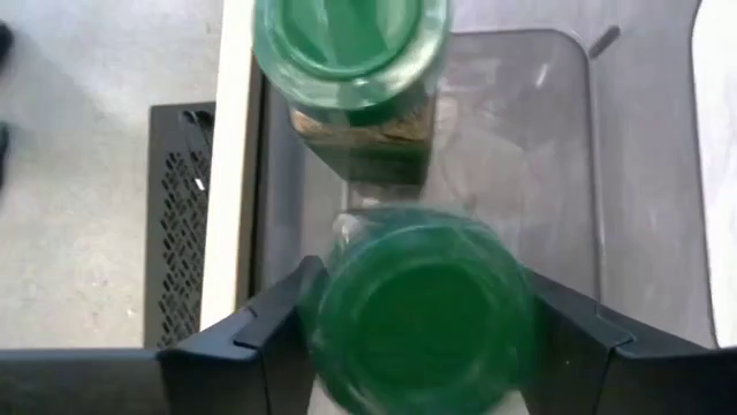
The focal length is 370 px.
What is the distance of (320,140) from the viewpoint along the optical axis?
0.103 meters

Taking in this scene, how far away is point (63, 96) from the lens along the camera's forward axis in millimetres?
1163

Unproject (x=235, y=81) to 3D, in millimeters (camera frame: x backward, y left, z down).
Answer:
(-192, 70, -67)

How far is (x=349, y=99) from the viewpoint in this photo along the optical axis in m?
0.078

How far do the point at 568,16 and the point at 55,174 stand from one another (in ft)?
4.715

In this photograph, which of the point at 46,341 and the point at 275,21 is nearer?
the point at 275,21

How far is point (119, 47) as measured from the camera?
1158mm

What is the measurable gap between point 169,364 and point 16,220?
154.1cm

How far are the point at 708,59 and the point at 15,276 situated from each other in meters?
1.587

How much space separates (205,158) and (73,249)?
3.145ft

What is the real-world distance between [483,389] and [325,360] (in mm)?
32

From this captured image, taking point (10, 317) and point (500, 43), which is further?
point (10, 317)

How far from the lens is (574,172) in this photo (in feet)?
0.588

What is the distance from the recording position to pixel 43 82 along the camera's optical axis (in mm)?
1176

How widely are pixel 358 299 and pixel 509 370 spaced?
0.034 meters

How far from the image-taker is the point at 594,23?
18.7 cm

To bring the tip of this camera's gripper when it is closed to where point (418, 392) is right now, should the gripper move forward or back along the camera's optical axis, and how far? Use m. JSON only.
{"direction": "back", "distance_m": 0.035}

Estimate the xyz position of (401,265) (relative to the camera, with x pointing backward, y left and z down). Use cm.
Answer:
(-7.2, -0.6, 1.0)

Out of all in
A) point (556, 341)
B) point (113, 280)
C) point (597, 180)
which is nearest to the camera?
point (556, 341)

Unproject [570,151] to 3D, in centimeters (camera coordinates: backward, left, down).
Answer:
(-18.0, -9.7, -2.9)

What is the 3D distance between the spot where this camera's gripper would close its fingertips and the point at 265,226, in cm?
9.7

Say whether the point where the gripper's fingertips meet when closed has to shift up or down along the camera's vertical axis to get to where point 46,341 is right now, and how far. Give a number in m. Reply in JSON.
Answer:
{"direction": "down", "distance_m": 0.367}

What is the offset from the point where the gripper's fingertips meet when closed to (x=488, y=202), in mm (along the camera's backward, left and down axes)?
(-72, -47, -23)

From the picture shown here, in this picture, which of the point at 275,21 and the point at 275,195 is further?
the point at 275,195

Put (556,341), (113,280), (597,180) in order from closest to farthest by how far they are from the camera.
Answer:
(556,341)
(597,180)
(113,280)

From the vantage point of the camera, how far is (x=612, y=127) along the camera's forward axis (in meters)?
0.181

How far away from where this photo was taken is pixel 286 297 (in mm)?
77
